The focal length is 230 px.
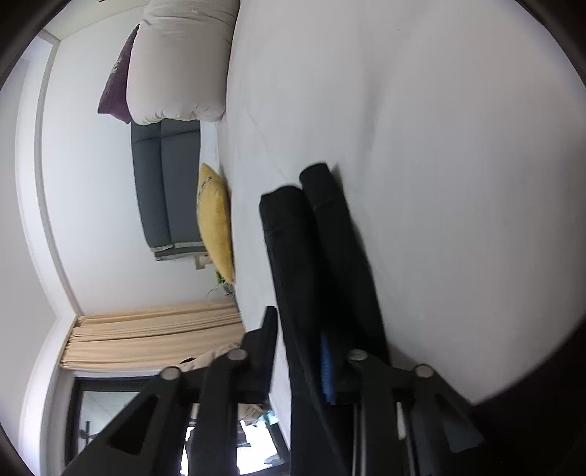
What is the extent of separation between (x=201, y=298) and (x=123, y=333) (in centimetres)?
92.5

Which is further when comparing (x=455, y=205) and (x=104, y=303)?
(x=104, y=303)

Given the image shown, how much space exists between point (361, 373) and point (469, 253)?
0.055 meters

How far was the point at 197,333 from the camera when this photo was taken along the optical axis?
1.676 metres

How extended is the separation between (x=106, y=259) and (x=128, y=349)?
876mm

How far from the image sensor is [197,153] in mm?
1462

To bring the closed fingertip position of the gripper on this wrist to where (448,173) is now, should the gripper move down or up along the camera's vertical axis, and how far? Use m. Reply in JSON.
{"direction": "up", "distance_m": 0.062}

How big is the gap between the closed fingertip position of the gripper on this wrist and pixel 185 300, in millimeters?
2263

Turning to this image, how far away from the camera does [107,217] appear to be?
1462 mm

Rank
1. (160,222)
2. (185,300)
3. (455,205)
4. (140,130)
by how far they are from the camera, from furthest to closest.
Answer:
(185,300)
(160,222)
(140,130)
(455,205)

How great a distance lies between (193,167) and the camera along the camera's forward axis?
1500 millimetres

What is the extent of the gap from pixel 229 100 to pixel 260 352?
0.668m

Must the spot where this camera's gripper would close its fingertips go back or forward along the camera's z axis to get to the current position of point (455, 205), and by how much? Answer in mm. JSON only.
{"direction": "back", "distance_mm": 74}

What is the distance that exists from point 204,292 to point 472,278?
7.450 feet

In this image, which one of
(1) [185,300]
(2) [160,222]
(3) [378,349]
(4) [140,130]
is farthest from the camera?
(1) [185,300]

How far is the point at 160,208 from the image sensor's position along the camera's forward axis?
1.556 metres

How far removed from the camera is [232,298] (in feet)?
6.721

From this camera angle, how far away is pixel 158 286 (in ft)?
6.259

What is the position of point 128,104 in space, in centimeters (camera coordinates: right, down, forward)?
(-59.6, -53.9, 50.2)

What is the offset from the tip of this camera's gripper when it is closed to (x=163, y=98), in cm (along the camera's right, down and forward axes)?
(-39.6, -50.8, 34.2)

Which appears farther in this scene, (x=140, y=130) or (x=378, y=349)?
(x=140, y=130)

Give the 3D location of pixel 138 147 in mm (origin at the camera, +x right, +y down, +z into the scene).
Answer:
(-1201, -824, 1282)

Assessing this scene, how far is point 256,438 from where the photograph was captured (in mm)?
2047

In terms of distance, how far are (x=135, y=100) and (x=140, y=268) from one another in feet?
5.697

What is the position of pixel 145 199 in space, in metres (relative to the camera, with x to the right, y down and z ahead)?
(-1.189, -0.434, 1.478)

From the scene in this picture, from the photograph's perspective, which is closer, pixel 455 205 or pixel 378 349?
pixel 455 205

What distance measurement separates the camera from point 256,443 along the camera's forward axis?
79.43 inches
